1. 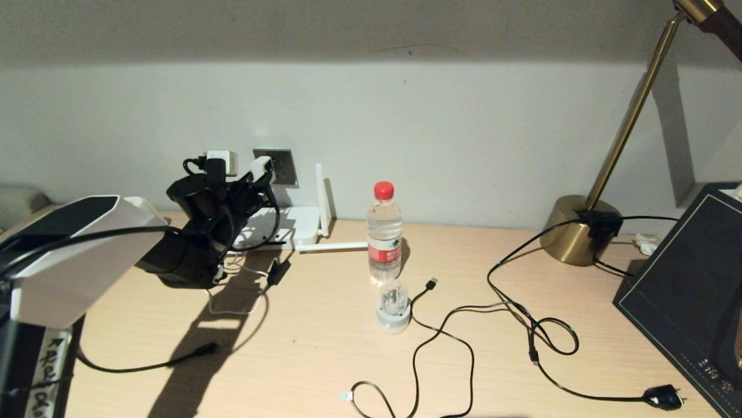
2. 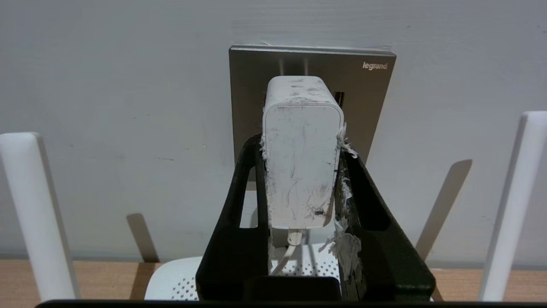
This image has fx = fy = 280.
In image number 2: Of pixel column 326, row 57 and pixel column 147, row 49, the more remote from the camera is pixel column 147, row 49.
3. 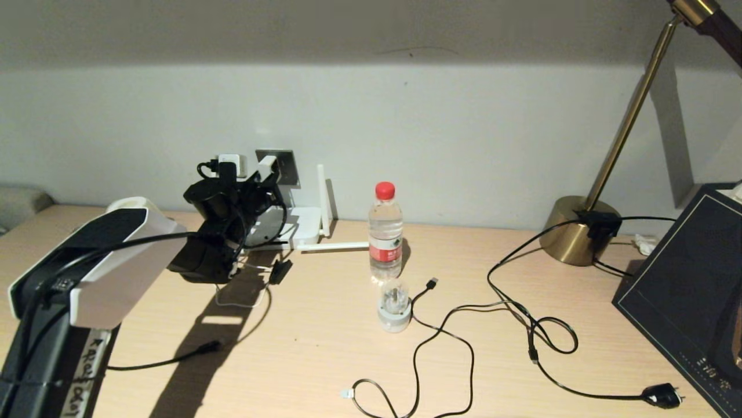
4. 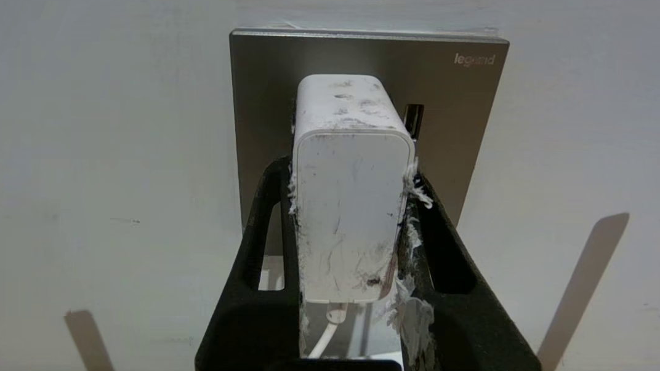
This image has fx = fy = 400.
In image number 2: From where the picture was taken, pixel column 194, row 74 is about 18.3 centimeters away.
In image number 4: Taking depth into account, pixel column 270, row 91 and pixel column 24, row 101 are 10.0 centimeters apart.
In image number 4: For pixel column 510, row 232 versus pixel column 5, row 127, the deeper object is pixel column 510, row 232.
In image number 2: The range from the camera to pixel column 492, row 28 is 17.3 centimeters.
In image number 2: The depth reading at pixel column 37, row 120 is 19.8 centimeters.
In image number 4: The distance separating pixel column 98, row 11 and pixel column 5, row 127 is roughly 6.4 centimeters.
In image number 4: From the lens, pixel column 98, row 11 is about 14.1 centimeters away.
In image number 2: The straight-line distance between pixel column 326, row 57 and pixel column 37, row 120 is 20.7 centimeters.
